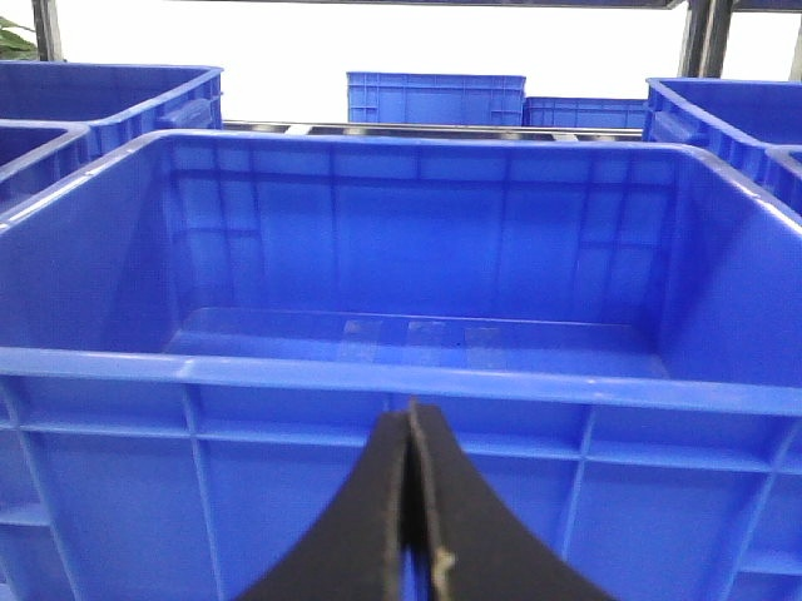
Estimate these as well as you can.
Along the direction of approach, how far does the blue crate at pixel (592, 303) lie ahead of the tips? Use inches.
Looks like 15.7in.
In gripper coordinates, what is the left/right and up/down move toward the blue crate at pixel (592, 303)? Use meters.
The in-plane displacement from the gripper axis to the blue crate at pixel (592, 303) amounts to 0.162m right and 0.130m down.
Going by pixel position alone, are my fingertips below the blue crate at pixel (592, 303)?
Yes.
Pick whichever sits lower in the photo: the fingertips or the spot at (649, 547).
The spot at (649, 547) is lower in the photo.
